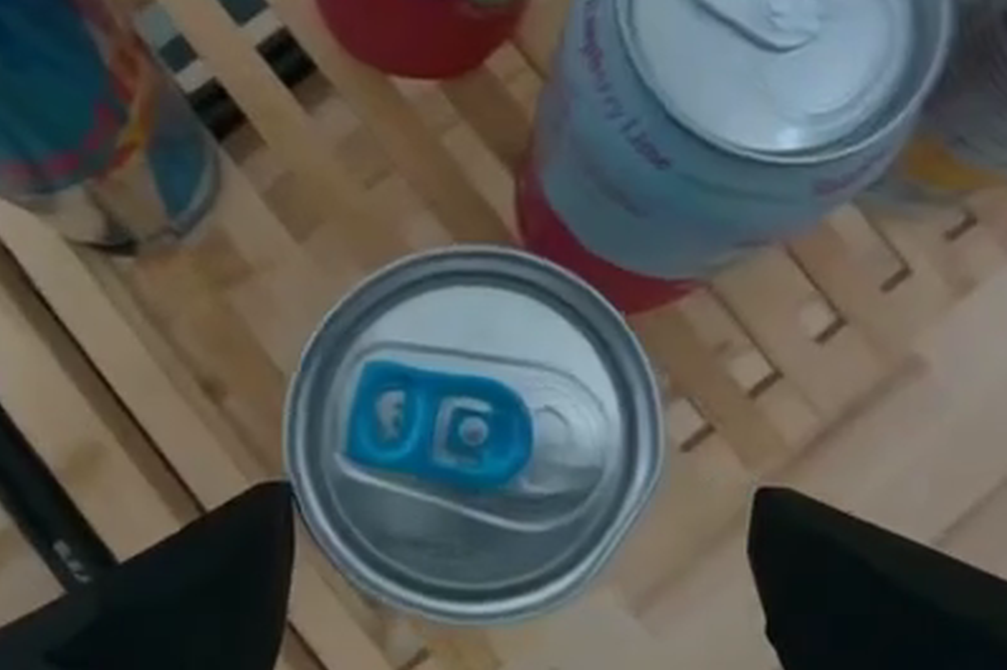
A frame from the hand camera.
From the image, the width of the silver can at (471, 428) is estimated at 2.0 inches.
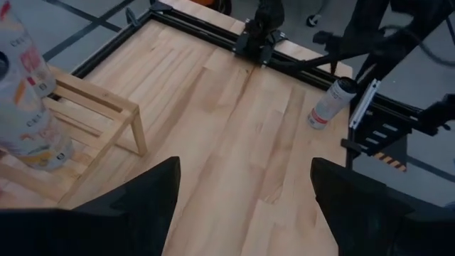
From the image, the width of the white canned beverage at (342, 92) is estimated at 2.1 inches.
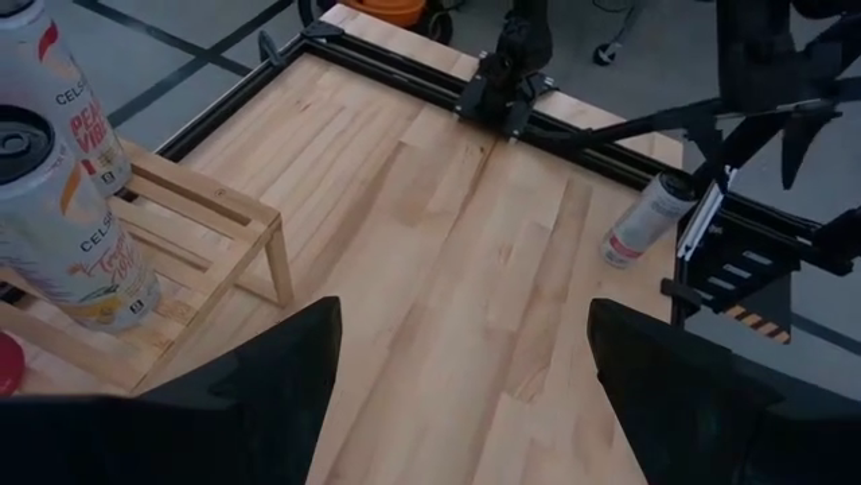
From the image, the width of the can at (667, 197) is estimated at 2.2 inches.
